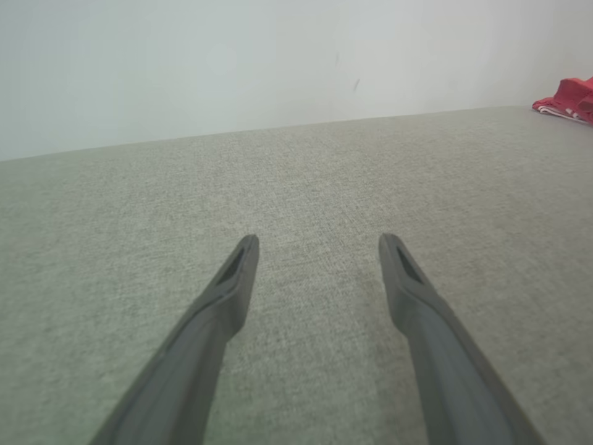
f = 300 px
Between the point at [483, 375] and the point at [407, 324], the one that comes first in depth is the point at [483, 375].
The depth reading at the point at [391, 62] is 45 cm.
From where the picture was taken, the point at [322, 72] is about 43 cm away.
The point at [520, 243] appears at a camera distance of 13 cm.
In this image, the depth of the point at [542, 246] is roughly 13 cm.
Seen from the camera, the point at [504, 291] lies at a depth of 11 cm.
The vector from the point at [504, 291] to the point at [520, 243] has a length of 4 cm.
